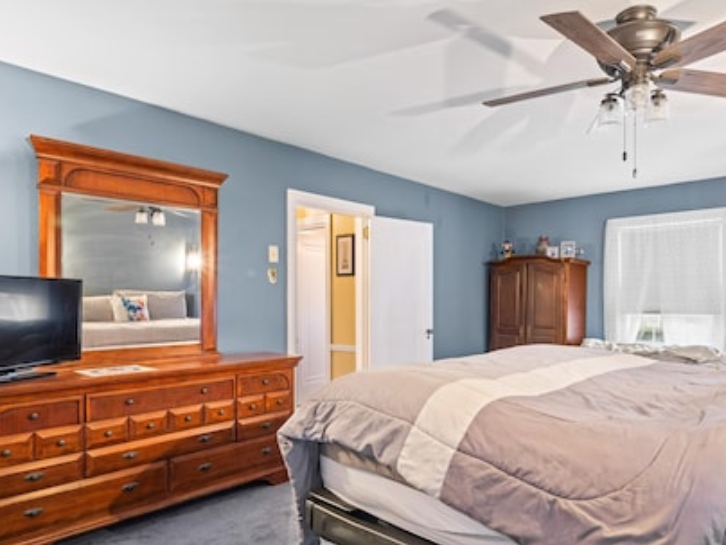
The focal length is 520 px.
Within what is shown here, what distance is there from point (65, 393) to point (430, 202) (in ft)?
12.6

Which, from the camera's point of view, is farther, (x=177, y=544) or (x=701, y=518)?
(x=177, y=544)

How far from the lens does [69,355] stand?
292 centimetres

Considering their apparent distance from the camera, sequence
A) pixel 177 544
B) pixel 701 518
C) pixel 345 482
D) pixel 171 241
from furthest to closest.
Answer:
pixel 171 241 > pixel 177 544 > pixel 345 482 > pixel 701 518

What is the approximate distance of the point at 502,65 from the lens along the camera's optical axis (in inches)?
106

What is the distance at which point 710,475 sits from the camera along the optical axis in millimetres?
1152

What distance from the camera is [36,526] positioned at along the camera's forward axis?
8.16 feet

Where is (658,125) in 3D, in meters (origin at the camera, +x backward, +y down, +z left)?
(-3.44, -1.01, -2.05)

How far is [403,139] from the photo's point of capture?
3977 millimetres

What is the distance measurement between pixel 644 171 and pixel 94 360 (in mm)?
4657

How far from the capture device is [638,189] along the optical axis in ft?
17.4

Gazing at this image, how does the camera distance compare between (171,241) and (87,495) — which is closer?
(87,495)

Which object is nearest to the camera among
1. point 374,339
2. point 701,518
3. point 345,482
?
point 701,518

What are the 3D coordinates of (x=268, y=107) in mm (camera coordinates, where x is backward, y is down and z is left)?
(-3442, -1031, 571)

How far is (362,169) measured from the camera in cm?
479

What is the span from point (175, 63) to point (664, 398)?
2.88 meters

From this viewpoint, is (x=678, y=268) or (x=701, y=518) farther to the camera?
(x=678, y=268)

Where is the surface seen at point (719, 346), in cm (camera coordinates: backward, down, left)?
(-461, 72, -347)

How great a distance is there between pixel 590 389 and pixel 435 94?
6.34 ft

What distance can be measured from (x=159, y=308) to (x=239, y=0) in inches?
78.6

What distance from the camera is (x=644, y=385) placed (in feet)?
7.29

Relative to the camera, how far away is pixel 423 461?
1.66 meters

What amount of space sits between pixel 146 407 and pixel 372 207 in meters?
2.69
